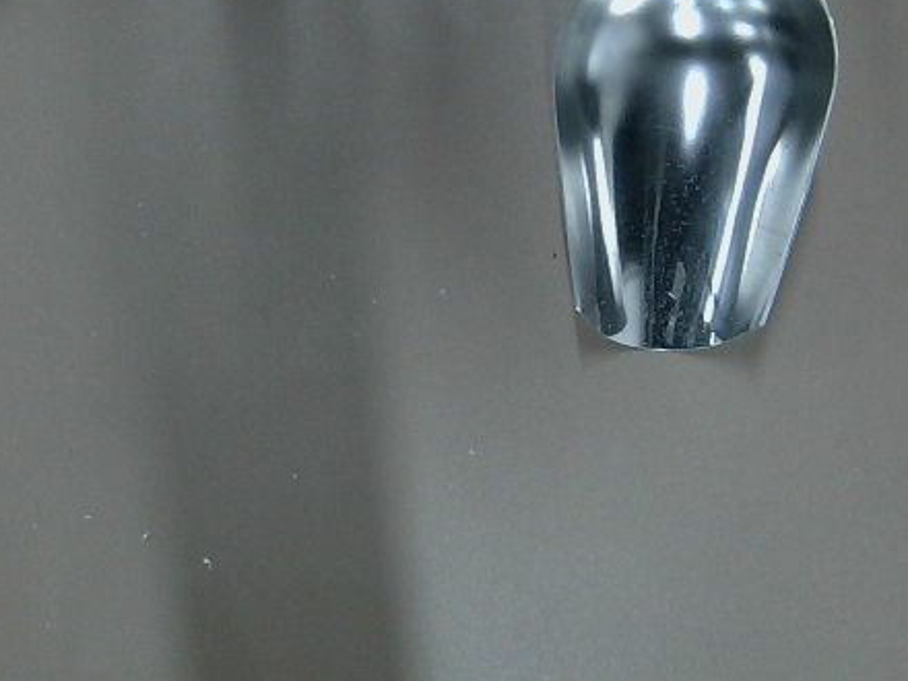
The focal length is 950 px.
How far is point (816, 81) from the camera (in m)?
0.323
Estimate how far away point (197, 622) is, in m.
0.378
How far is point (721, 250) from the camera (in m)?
0.338
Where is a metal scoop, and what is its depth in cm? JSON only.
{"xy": [696, 62], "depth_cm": 32.8}
